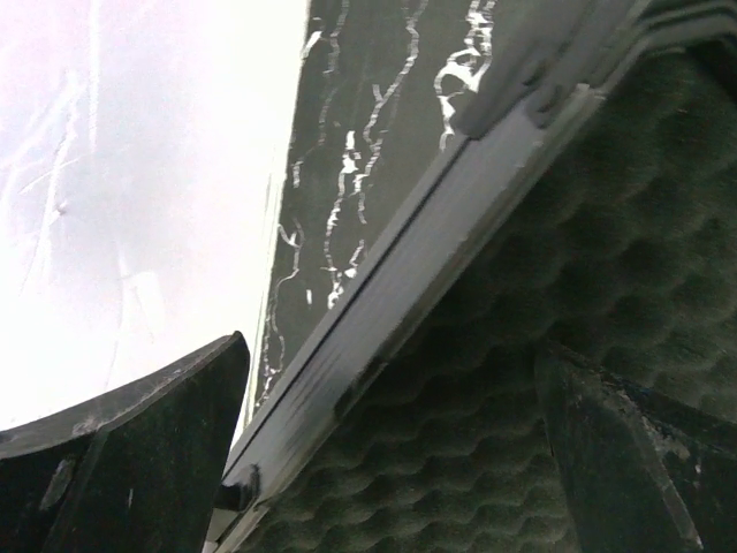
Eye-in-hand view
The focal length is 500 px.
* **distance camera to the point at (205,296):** 36.6 cm
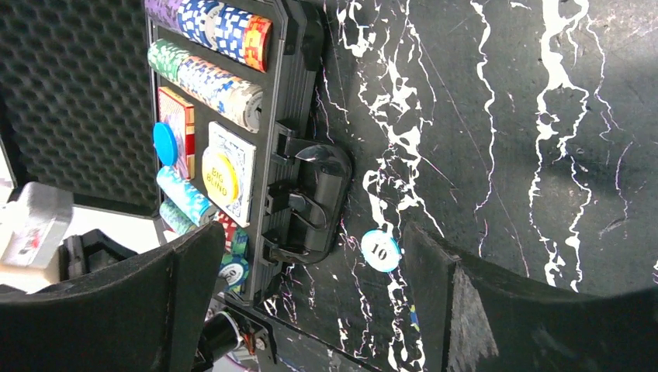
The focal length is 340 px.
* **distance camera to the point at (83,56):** 40.3 cm
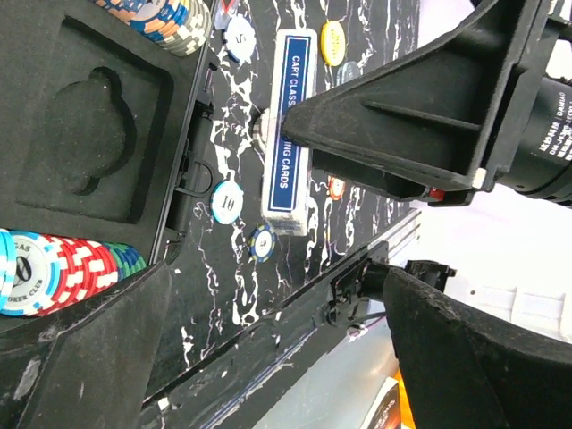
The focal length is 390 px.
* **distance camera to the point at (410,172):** 15.8 cm
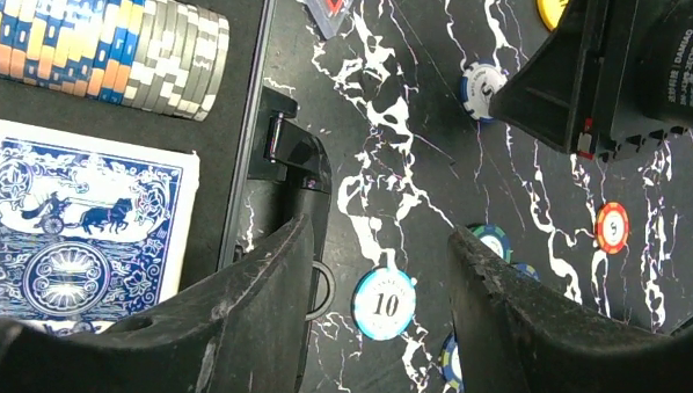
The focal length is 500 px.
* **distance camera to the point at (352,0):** 25.9 cm
